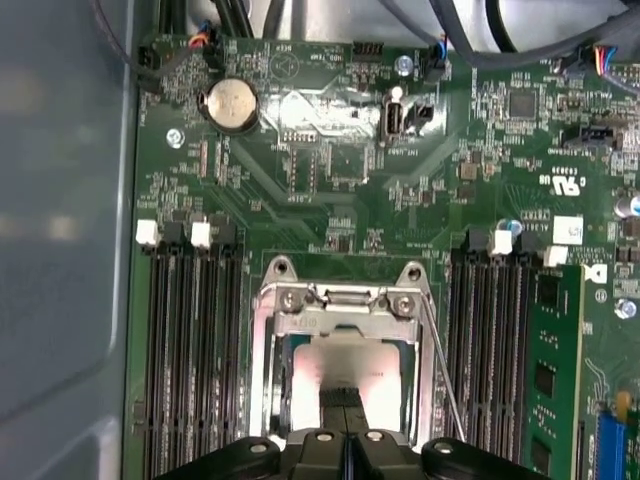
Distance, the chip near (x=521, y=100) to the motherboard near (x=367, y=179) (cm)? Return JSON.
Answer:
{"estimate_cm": 7.5}
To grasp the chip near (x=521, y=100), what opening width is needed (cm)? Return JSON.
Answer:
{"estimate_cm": 1.1}
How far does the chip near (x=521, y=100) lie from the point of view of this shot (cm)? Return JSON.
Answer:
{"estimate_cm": 16.8}
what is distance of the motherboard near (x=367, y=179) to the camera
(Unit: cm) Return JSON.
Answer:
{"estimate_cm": 16.7}
